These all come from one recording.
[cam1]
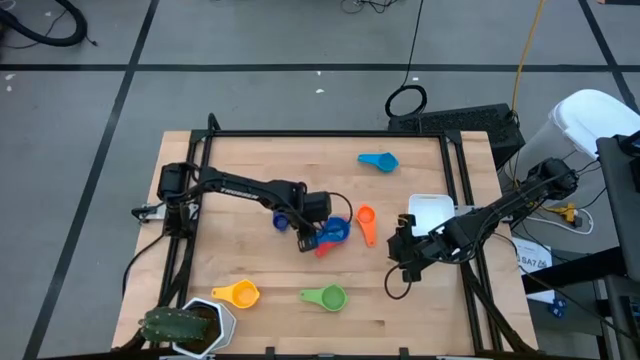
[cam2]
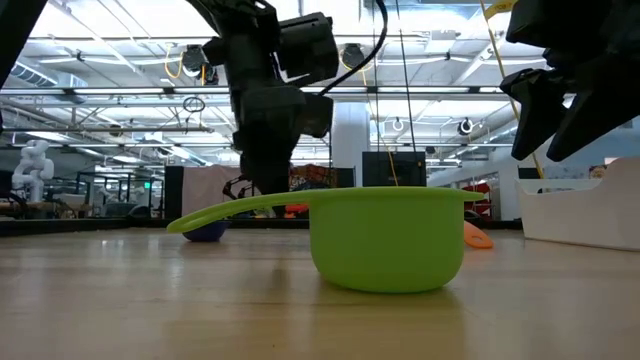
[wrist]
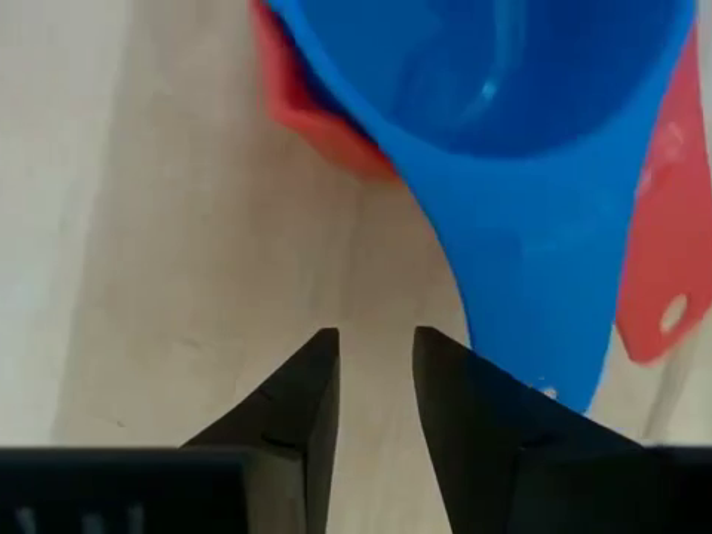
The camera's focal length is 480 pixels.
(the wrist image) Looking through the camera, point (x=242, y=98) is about 13 cm away.
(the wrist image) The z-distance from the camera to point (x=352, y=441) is 14 cm.
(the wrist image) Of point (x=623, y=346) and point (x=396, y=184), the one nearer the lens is point (x=396, y=184).
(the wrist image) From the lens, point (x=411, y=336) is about 14 cm away.
